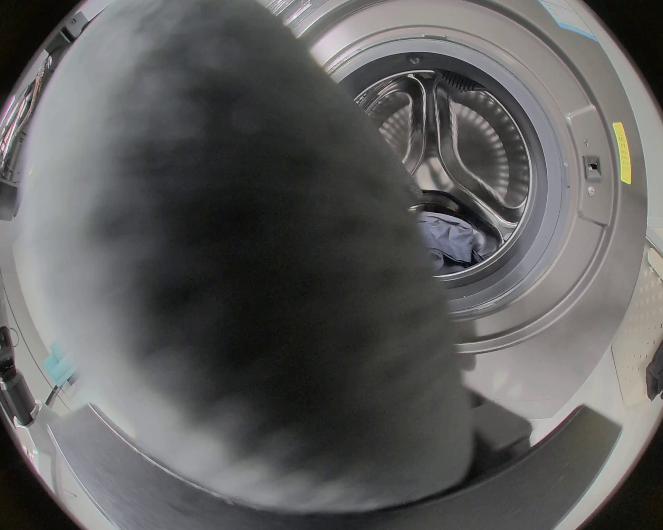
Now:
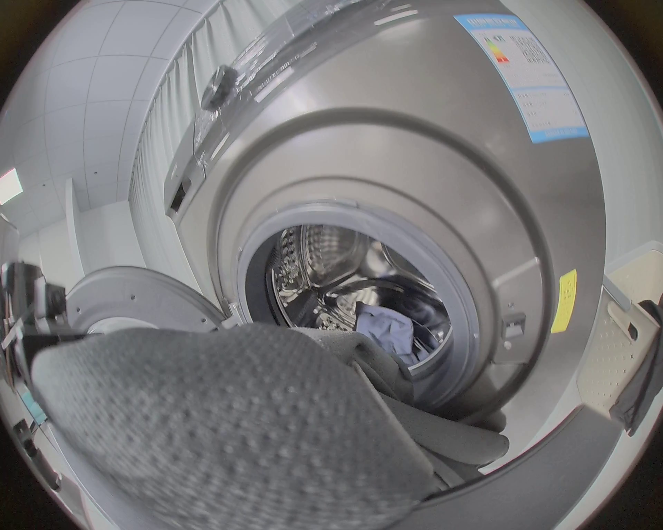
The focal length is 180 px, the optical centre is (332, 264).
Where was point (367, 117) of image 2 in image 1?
out of view
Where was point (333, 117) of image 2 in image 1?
out of view
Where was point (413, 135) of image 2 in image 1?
out of view
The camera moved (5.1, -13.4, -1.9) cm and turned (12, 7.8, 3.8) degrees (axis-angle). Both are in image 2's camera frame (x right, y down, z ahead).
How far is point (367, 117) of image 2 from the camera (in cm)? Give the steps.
Same point in image 1: out of view, so can't triangulate
Depth: about 10.4 cm
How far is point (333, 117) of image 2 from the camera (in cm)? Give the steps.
Same point in image 1: out of view, so can't triangulate
Depth: about 11.3 cm
